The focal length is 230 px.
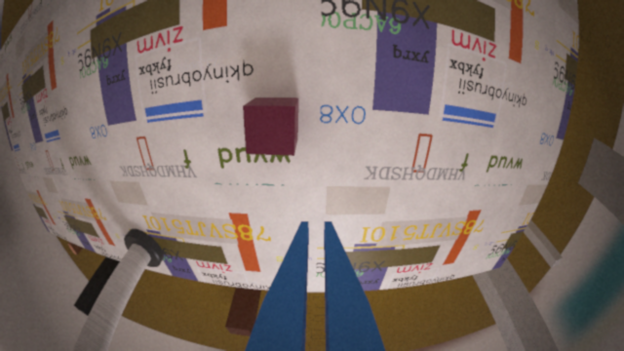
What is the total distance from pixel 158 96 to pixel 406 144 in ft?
0.981

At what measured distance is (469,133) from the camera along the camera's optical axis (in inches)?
9.09

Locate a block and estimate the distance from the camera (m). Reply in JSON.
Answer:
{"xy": [271, 126], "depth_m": 0.189}

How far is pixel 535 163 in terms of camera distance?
246mm

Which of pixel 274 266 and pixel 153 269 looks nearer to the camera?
pixel 274 266

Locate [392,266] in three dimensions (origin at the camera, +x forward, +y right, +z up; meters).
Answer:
(0.347, 0.138, -0.156)

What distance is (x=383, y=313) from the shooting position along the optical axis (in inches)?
86.75

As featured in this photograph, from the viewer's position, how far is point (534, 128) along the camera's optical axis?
0.218 metres

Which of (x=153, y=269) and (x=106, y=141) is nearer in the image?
(x=106, y=141)

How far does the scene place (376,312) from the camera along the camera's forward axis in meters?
2.181

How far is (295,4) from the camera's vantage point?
0.173 m

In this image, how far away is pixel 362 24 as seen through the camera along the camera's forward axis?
0.182m

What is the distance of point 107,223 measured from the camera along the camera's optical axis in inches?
12.78

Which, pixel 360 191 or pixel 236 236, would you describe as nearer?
pixel 360 191

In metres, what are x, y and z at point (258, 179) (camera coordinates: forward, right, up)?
(0.267, -0.064, -0.005)

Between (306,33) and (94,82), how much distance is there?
308 millimetres

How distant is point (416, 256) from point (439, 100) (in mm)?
255

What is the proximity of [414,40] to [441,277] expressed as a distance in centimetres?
42.4
